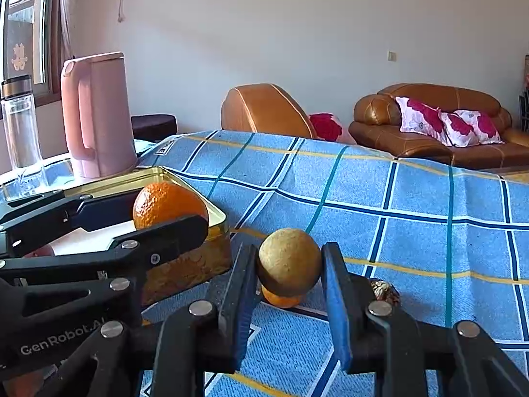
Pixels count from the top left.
Verify: width of the small yellow-brown round fruit at <289, 257> > 4.4 cm? Write 1 for yes and 0 for no. 0
Farther one, the small yellow-brown round fruit at <289, 257> or the pink jug? the pink jug
distance the pink jug at <96, 110> and the small yellow-brown round fruit at <289, 257> 47 cm
